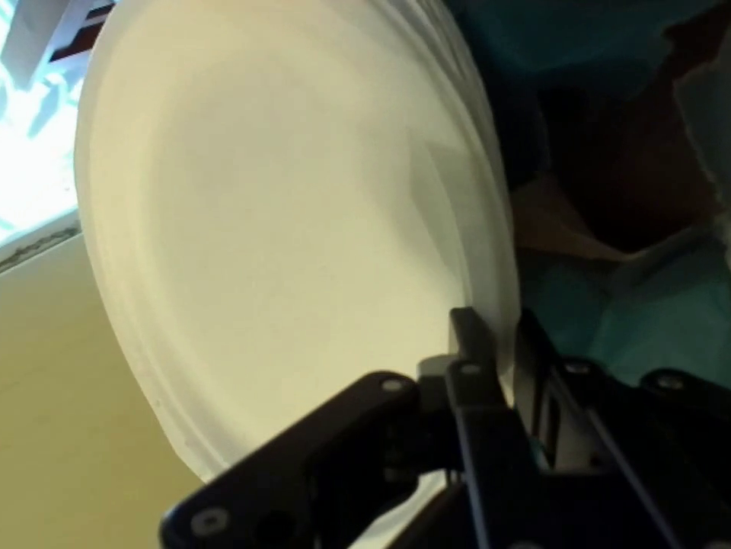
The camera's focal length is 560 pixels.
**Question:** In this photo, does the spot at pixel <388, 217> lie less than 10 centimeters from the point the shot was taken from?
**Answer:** no

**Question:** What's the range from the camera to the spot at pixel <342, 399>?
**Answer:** The photo places the spot at pixel <342, 399> at a depth of 11.5 centimeters.

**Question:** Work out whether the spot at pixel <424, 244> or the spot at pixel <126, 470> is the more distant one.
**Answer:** In this photo, of the spot at pixel <424, 244> and the spot at pixel <126, 470>, the more distant one is the spot at pixel <126, 470>.

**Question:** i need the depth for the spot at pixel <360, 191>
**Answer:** From the lens, the spot at pixel <360, 191> is about 19.3 centimeters away.

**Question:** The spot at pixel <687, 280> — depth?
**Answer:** The depth of the spot at pixel <687, 280> is 20.2 centimeters.

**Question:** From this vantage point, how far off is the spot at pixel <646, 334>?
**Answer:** The distance from the camera to the spot at pixel <646, 334> is 20.0 centimeters.

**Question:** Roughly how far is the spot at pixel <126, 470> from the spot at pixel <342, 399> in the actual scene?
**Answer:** From the spot at pixel <126, 470> to the spot at pixel <342, 399> it is 104.9 centimeters.

